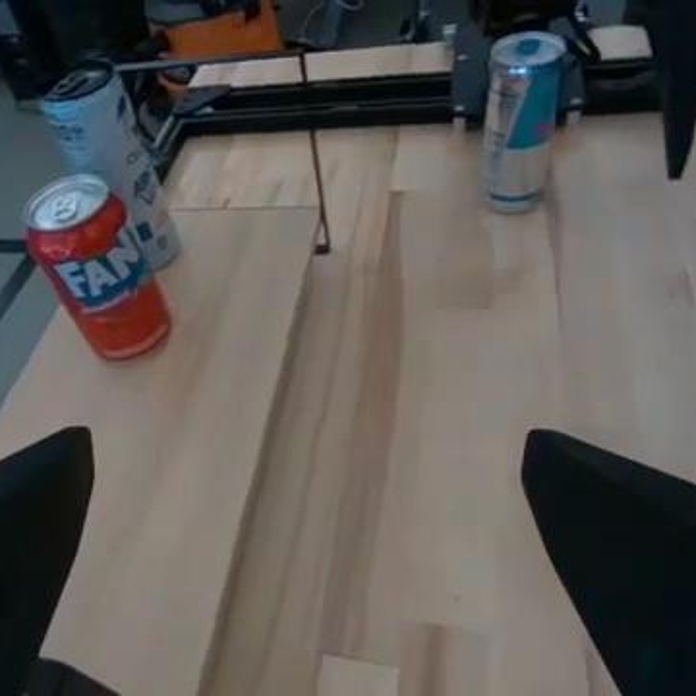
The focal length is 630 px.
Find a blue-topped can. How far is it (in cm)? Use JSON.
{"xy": [524, 57], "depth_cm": 45.7}
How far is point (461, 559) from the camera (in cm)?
36.2
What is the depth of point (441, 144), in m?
0.635
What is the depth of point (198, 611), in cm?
32.4
